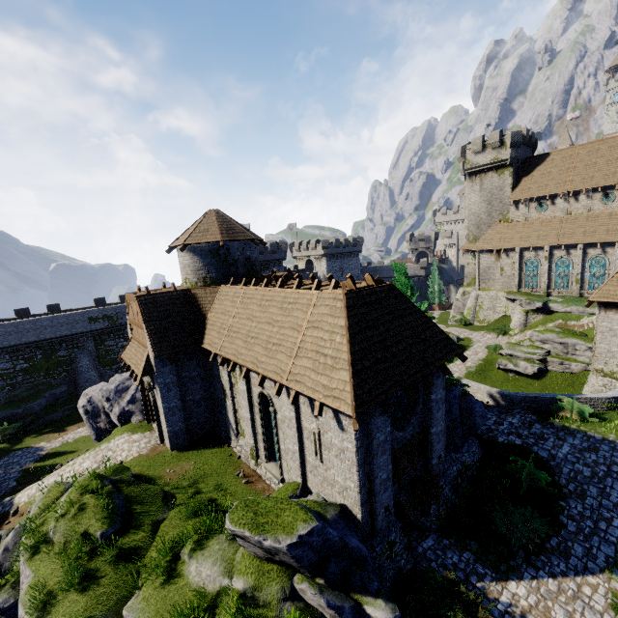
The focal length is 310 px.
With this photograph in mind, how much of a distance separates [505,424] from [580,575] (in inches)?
285

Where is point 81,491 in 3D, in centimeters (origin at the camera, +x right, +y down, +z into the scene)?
(-972, 782, 1320)

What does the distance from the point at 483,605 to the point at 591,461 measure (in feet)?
31.7

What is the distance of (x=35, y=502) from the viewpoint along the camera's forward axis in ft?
50.7

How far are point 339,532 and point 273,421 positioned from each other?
208 inches

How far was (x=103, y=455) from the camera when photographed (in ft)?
62.5

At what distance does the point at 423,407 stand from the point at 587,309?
29829mm

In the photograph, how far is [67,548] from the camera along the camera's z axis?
10.9 meters

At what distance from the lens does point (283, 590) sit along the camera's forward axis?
29.1 feet

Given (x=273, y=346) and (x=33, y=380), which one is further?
(x=33, y=380)

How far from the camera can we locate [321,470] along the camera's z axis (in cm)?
1188

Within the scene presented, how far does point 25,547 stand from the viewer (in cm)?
1209

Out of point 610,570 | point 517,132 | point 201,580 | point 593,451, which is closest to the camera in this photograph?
point 201,580

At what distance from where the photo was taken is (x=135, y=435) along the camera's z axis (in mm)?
20484

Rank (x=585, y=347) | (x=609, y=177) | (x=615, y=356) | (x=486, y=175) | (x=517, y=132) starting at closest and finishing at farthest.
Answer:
(x=615, y=356) < (x=585, y=347) < (x=609, y=177) < (x=517, y=132) < (x=486, y=175)

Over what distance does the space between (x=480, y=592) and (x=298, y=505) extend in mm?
7794

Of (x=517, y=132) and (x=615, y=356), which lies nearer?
(x=615, y=356)

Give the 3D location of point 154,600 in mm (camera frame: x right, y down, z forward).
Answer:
(-4777, 8973, 9523)

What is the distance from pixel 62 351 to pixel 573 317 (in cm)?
5728

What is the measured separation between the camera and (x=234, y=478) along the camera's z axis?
50.5 feet

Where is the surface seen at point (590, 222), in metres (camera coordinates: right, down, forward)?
(31.00, -9.52, 34.03)

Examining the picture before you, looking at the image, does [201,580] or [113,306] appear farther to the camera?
[113,306]

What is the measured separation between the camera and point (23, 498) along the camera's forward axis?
17922 millimetres
